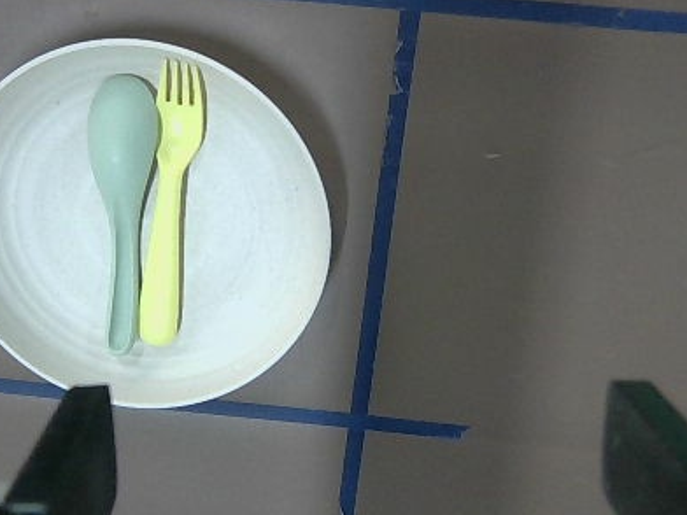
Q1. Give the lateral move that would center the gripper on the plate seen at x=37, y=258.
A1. For the fingers to line up with the plate seen at x=37, y=258, the hand should shift 6.3 in to the left.

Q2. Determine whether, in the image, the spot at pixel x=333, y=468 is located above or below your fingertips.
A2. The spot at pixel x=333, y=468 appears below the fingertips in the image.

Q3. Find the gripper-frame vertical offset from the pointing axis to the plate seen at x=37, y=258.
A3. The up/down offset of the plate seen at x=37, y=258 from the tool axis, in gripper coordinates, is 2.0 in down.

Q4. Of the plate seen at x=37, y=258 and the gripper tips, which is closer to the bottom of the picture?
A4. The gripper tips are nearer the bottom of the picture than the plate seen at x=37, y=258.

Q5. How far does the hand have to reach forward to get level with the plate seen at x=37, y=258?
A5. Measured along the approach axis, the fingertips are short of the plate seen at x=37, y=258 by 11.1 in.

